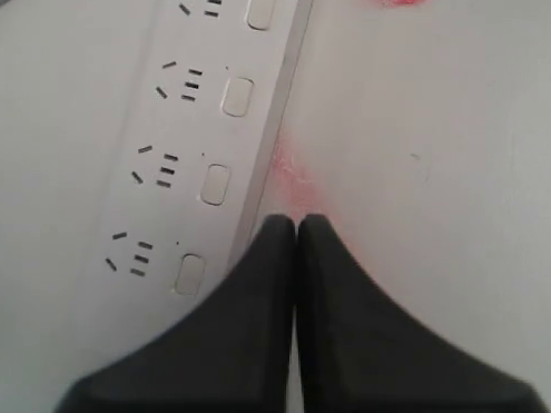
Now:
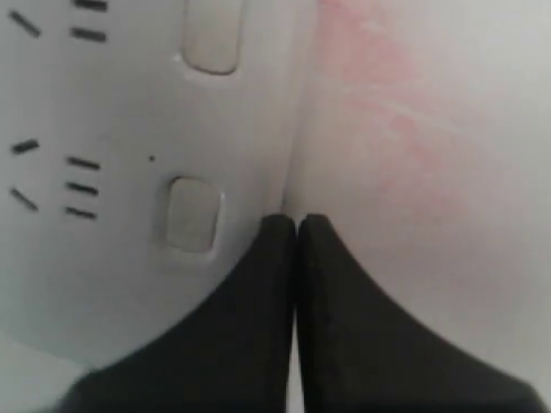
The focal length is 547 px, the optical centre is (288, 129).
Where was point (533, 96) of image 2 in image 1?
[367, 205]
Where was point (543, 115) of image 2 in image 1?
[374, 215]
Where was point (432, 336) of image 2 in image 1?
on the gripper
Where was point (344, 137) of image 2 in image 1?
hidden
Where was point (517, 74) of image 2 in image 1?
[358, 195]
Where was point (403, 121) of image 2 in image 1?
hidden
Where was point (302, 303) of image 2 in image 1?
on the gripper
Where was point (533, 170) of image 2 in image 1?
[374, 245]
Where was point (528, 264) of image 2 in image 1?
hidden
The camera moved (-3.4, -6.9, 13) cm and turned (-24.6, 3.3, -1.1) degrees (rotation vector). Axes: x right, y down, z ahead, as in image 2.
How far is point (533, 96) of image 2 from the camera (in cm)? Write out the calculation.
In image 1: (367, 205)
Lens distortion: small
Corrected for the turn = (367, 205) rotated by (24.6, -3.3, 1.1) degrees = (337, -33)
Disparity in x = 337 − 533 = -196 px
Pixels from centre = 337 − 288 = 49 px
Depth = (focal length × move right − pixels from centre × move ahead) / disparity = (547 × (-3.4) − 49 × 13) / (-196) = (-1859.8 − 637) / (-196) = -2496.8 / (-196) = 12.7 cm
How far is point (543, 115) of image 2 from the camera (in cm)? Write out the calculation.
In image 1: (374, 215)
Lens distortion: small
Corrected for the turn = (374, 215) rotated by (24.6, -3.3, 1.1) degrees = (344, -23)
Disparity in x = 344 − 543 = -199 px
Pixels from centre = 344 − 288 = 56 px
Depth = (focal length × move right − pixels from centre × move ahead) / disparity = (547 × (-3.4) − 56 × 13) / (-199) = (-1859.8 − 728) / (-199) = -2587.8 / (-199) = 13.0 cm
